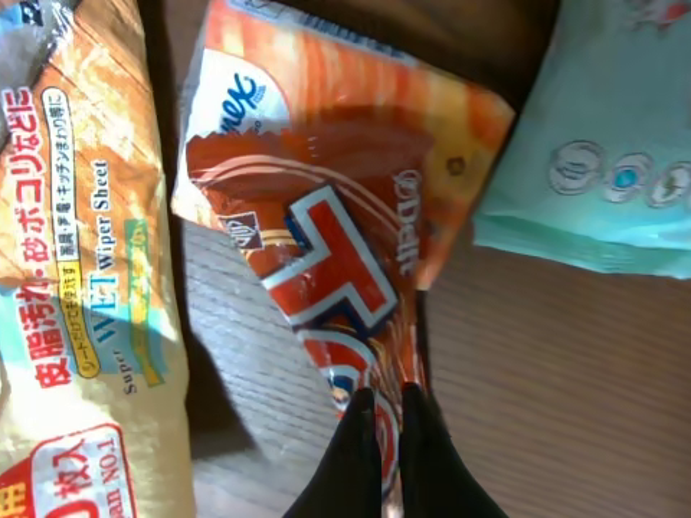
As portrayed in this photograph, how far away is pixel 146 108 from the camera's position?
5.02 inches

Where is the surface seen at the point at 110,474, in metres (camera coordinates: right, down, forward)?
(-0.062, 0.057, 0.128)

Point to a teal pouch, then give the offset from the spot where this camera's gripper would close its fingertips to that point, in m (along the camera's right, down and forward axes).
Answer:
(641, 144), offset (0.064, -0.062, 0.011)

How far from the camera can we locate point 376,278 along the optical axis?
110mm

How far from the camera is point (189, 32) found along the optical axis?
13.0cm

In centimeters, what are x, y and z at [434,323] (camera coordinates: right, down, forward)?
(3.0, 2.1, 15.5)

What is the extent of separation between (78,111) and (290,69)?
0.184ft

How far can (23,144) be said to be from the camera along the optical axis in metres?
0.12

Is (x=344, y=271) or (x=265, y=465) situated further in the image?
(x=265, y=465)

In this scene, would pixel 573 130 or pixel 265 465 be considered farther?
pixel 265 465

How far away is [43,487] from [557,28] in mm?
175

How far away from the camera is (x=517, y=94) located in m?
0.14

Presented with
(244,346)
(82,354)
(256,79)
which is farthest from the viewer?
(244,346)

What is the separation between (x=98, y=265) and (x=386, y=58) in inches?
3.72

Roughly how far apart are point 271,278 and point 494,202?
61 mm

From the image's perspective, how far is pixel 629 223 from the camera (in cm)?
12.3

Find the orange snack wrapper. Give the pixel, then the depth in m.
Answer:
[337,259], 0.109 m

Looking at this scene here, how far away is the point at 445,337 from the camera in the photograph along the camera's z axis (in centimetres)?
15.6

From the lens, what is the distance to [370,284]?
0.11 meters
